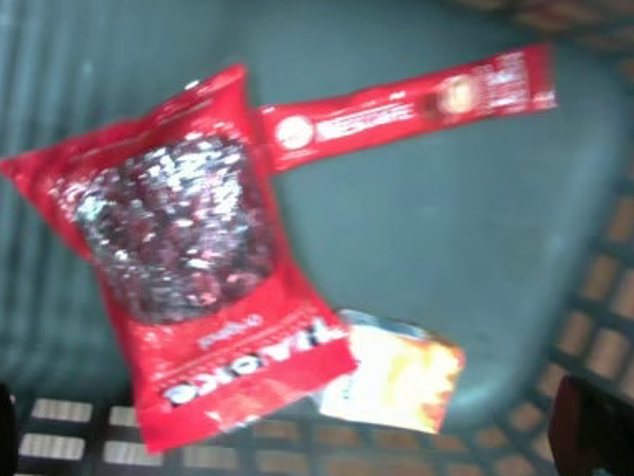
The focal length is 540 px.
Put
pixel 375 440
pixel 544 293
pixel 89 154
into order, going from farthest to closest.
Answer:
pixel 544 293 > pixel 375 440 > pixel 89 154

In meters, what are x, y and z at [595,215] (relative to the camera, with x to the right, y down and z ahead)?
(0.158, -0.013, 0.314)

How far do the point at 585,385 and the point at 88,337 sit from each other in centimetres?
24.1

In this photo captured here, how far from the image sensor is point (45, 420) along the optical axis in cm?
24.4

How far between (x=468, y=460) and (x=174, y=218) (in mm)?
219

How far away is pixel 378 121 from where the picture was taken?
0.27m

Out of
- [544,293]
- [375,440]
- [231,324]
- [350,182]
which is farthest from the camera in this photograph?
[544,293]

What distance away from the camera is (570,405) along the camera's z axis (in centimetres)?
9.3

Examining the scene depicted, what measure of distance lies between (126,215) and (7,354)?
10.7 cm

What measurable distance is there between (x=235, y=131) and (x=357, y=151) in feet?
0.24

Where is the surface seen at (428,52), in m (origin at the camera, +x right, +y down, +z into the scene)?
(0.055, -0.093, 0.267)

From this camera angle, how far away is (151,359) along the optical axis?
24.3cm

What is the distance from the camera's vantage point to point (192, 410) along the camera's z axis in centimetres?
26.1

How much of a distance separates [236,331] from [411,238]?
11.3cm

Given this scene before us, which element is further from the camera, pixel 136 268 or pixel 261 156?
pixel 261 156

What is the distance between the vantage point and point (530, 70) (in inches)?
10.96

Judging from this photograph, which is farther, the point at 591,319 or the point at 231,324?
the point at 591,319

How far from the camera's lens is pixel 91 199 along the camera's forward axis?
217 millimetres

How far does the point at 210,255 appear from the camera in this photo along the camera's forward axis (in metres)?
0.23

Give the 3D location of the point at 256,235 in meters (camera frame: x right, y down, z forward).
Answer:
(-0.028, -0.001, 0.242)

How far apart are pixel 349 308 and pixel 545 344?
12.6 centimetres

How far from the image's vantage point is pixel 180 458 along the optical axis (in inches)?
9.89

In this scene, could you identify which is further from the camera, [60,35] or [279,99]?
[279,99]
